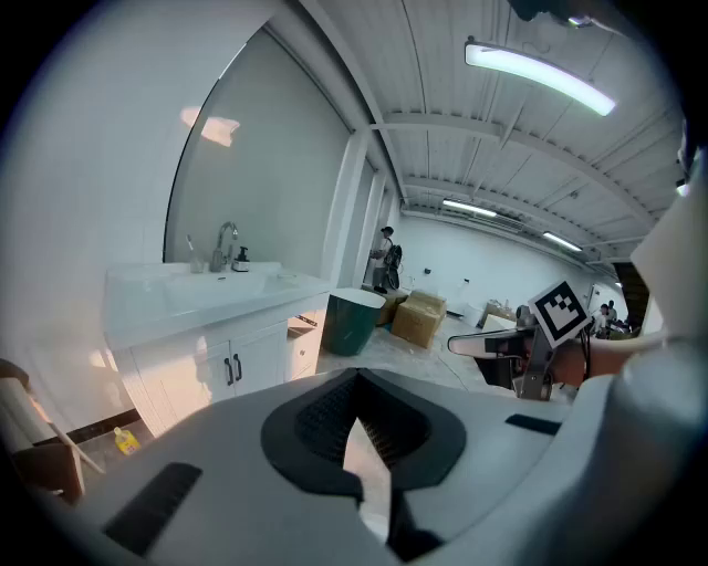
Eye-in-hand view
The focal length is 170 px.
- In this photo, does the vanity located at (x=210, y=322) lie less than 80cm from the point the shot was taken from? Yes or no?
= yes
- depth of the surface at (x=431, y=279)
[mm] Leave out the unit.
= 4418
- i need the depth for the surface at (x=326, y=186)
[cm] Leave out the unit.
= 169.4
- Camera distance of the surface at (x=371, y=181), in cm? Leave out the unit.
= 272.9
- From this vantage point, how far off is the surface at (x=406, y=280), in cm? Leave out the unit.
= 461.1
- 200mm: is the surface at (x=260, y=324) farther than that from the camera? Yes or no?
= yes
